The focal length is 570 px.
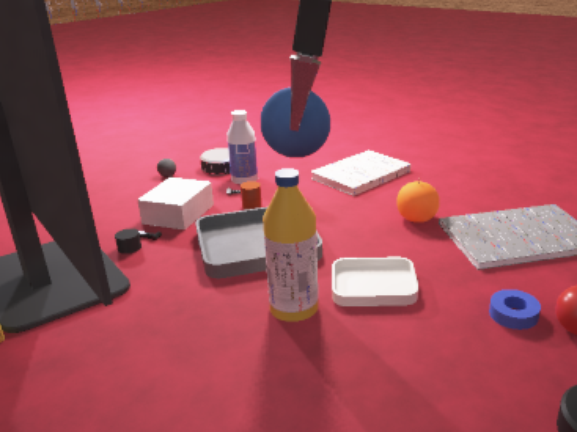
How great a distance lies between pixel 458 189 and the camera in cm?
113.1

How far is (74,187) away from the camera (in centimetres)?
56.5

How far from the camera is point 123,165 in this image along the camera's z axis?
52.34 inches

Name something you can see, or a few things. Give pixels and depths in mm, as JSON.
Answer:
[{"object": "book", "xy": [519, 236], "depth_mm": 917}, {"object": "bottle", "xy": [242, 150], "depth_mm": 1170}, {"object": "ball", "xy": [307, 131], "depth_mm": 507}]

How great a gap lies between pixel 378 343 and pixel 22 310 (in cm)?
48.4

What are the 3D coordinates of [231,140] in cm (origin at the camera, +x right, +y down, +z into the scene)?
(-11.2, -15.3, 116.6)

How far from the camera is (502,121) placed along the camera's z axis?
1527 millimetres

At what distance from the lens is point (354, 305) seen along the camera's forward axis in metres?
0.792

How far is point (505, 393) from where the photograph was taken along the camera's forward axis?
2.041 feet

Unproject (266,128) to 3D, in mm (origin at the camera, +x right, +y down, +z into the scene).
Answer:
(-19, -80, 518)

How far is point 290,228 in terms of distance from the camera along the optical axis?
2.324ft

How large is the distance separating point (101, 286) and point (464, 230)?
1.973 ft

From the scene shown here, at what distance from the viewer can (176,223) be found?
40.51 inches
